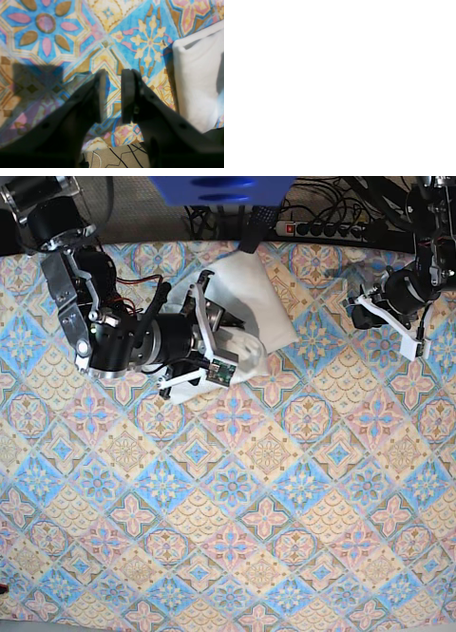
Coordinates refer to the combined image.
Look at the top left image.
| the point at x=206, y=67 range from camera (centimeters) | 19.6 |
| sensor-to-point at x=4, y=69 distance (centimeters) | 12.2 |
| camera range to the T-shirt at pixel x=199, y=77 (centimeters) | 19.2 |
| straight-line distance the point at x=81, y=18 to the T-shirt at pixel x=199, y=77 (centimeters) | 18.8 |
| the point at x=81, y=18 range from camera (centimeters) | 13.6 |
